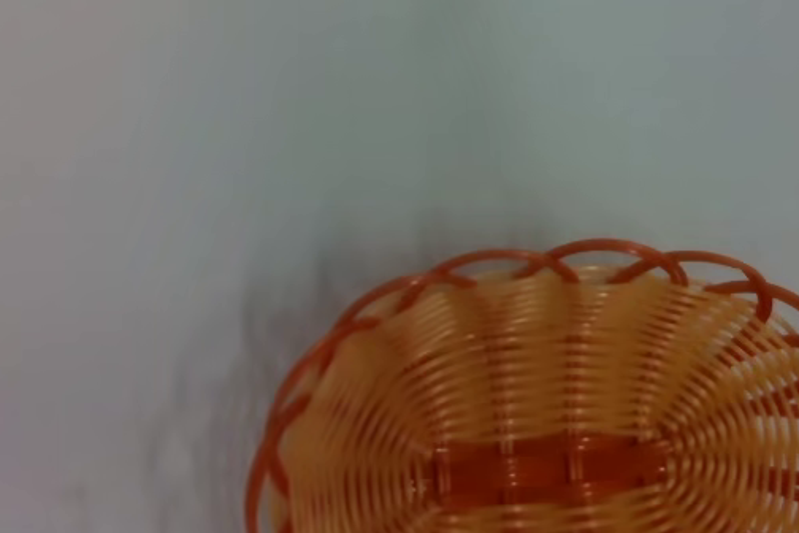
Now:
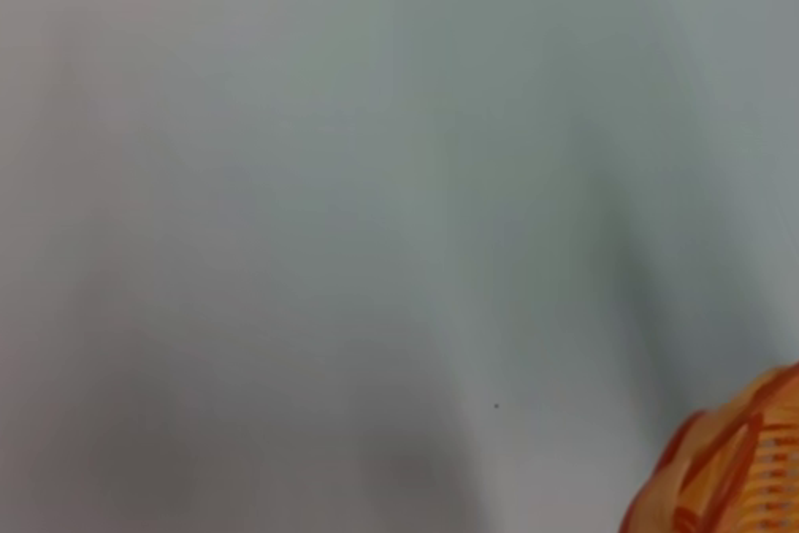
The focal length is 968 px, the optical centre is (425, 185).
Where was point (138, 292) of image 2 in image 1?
[462, 35]
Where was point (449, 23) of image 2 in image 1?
out of view
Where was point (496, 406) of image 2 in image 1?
out of view
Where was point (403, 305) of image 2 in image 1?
[746, 70]
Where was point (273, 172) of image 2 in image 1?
out of view
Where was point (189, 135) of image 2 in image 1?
out of view
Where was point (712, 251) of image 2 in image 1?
out of view
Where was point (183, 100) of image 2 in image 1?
out of view
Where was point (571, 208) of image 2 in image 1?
out of view
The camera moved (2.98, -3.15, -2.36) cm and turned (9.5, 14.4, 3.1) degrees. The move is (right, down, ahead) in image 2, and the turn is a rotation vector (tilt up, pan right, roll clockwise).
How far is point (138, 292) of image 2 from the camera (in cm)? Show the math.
Match in image 1: (462, 35)
Lens distortion: small
Without the rotation = (462, 35) rotated by (-9.5, -14.4, -3.1) degrees = (212, 201)
Shift in y = 201 - 292 = -91 px
Pixels from centre = 201 - 185 = 16 px
Depth = (focal length * move down - pixels from centre * move ahead) / shift = (968 * (-3.15) - 16 * (-2.36)) / (-91) = (-3049.2 - (-37.76)) / (-91) = -3011.44 / (-91) = 33.1 cm
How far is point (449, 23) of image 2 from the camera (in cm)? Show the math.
Match in image 1: out of view, so can't triangulate
Depth by eye ~ 42.4 cm
